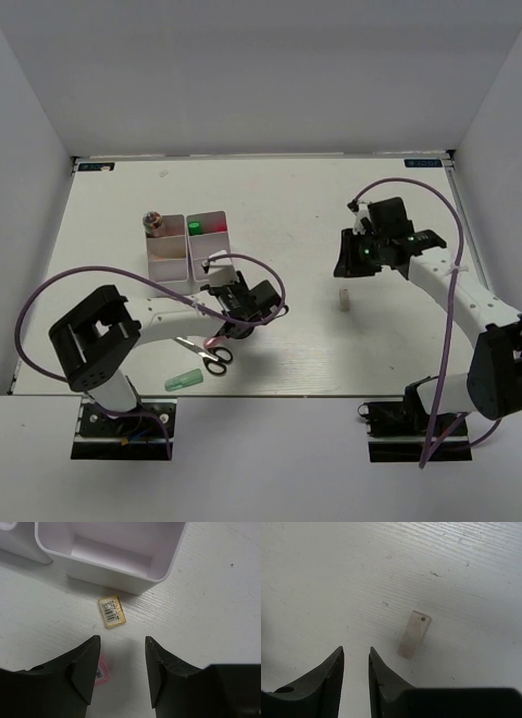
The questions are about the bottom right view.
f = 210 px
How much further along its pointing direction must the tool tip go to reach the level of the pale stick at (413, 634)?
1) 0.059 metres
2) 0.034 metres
1

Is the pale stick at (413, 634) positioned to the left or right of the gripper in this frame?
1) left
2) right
2

